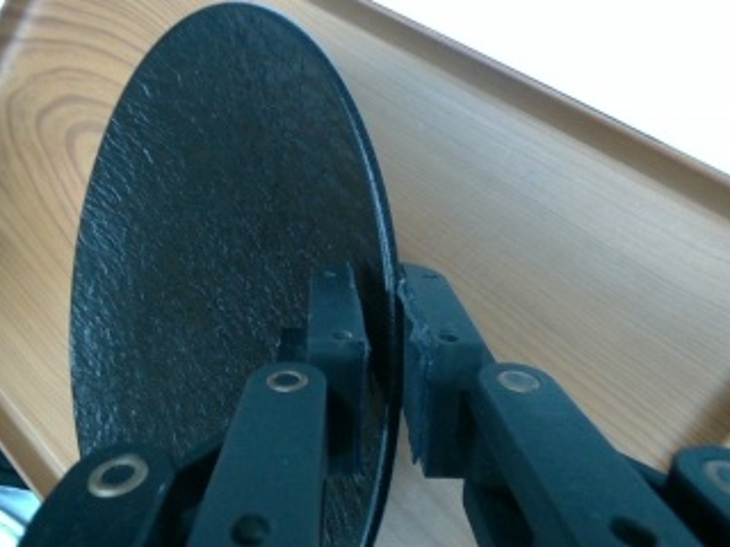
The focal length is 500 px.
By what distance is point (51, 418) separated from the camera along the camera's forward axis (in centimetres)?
23.7

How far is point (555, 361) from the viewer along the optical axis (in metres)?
0.168

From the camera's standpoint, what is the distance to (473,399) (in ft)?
0.238

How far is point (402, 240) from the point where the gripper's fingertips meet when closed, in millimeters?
78

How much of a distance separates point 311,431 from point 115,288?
0.152 meters

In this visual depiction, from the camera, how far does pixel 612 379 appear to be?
0.534 ft

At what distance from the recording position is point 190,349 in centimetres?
15.6

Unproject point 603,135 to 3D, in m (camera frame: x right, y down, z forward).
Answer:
(0.077, -0.045, 0.165)

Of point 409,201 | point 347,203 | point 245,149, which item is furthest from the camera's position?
point 409,201

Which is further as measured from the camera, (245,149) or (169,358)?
(169,358)

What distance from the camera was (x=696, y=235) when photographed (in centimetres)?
15.9

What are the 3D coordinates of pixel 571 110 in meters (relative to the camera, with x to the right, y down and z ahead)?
(0.067, -0.053, 0.166)

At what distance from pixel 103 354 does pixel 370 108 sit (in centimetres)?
14.0

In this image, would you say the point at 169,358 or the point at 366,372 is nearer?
the point at 366,372

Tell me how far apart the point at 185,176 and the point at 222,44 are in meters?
0.044

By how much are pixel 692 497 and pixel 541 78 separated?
0.157 metres

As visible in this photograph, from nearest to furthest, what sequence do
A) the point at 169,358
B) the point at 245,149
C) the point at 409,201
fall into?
1. the point at 245,149
2. the point at 169,358
3. the point at 409,201

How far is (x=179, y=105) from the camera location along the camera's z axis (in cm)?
16.5

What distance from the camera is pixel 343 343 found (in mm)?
76

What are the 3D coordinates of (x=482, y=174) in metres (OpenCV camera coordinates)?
(0.041, -0.035, 0.180)

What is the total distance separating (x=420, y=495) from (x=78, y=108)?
0.799ft

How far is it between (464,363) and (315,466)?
29mm

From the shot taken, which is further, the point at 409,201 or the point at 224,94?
the point at 409,201

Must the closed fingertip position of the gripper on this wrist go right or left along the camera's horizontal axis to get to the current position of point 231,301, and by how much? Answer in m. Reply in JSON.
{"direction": "left", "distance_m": 0.039}

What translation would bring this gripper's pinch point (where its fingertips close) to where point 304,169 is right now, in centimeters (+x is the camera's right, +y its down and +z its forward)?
(-1.5, -3.1, 0.5)

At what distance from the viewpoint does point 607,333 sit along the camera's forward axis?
0.539 ft

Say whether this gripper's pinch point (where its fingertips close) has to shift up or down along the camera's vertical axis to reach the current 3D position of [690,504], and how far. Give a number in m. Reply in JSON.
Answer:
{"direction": "down", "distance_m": 0.019}
